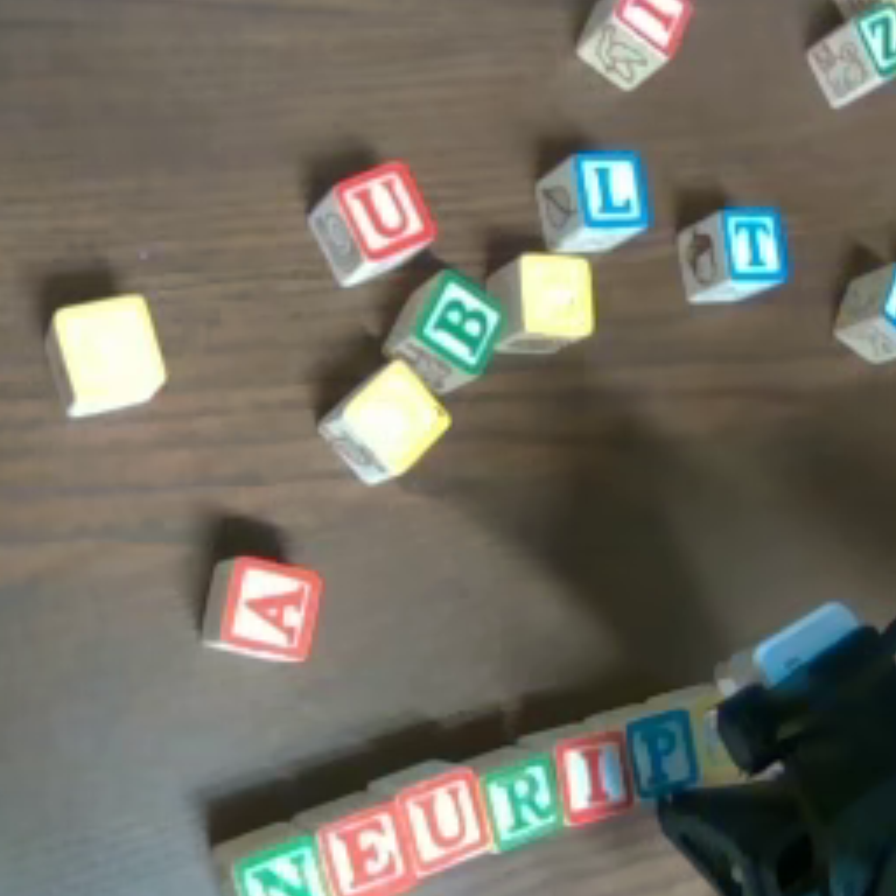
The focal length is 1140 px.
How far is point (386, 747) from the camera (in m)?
0.422
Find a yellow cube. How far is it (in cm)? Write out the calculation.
Pixel: (103, 351)
Opposite edges: (92, 301), (119, 407)
Size in pixels = sqrt((119 - 92)^2 + (407 - 301)^2) = 109 px
True size ≈ 3.4 cm
Depth = focal length * true size / size in pixels = 1140 * 3.4 / 109 = 35.6 cm
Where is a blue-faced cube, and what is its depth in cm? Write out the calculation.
Pixel: (593, 204)
Opposite edges: (540, 201), (649, 201)
Size in pixels = 649 - 540 = 109 px
True size ≈ 4.2 cm
Depth = focal length * true size / size in pixels = 1140 * 4.2 / 109 = 43.9 cm
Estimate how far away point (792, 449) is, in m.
0.503
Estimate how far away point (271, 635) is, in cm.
37.7
